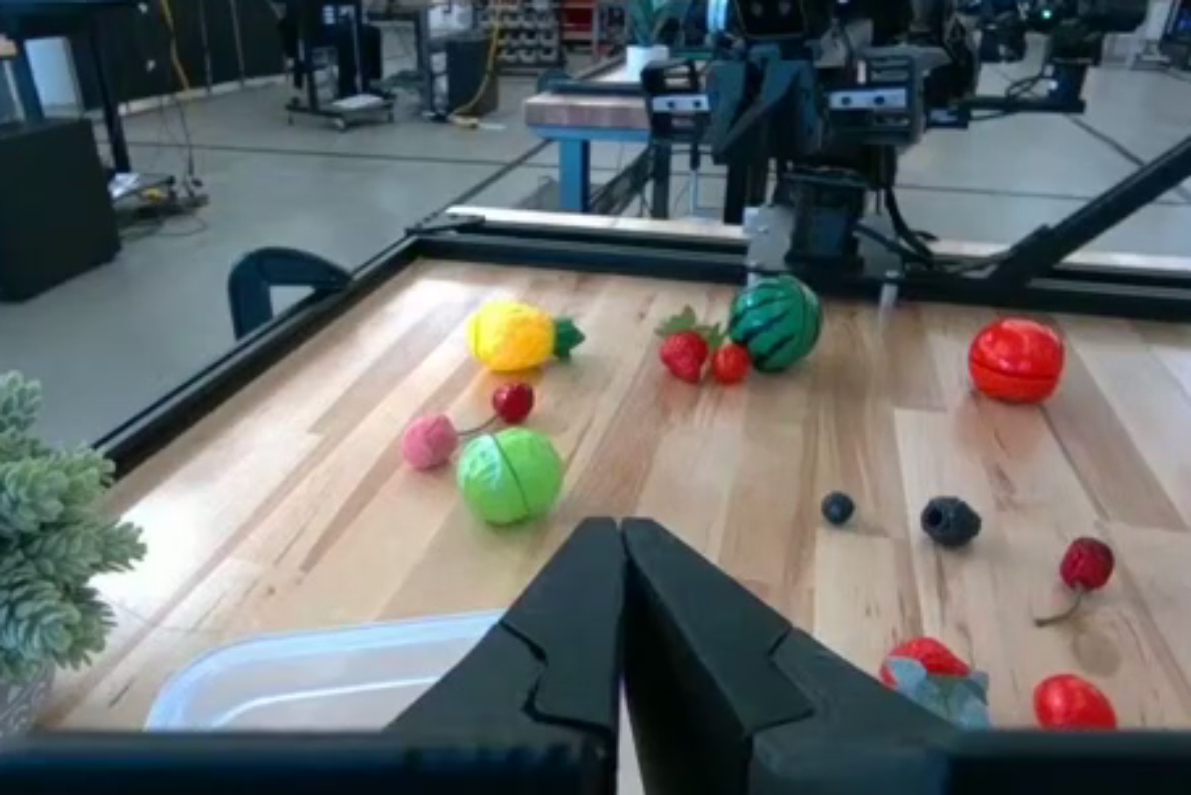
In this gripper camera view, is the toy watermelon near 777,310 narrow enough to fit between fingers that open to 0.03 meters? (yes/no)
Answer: No.
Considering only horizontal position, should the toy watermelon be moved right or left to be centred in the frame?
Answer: left
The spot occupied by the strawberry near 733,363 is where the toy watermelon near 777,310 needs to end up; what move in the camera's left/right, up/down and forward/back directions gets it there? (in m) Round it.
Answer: left by 0.03, down by 0.03, back by 0.00
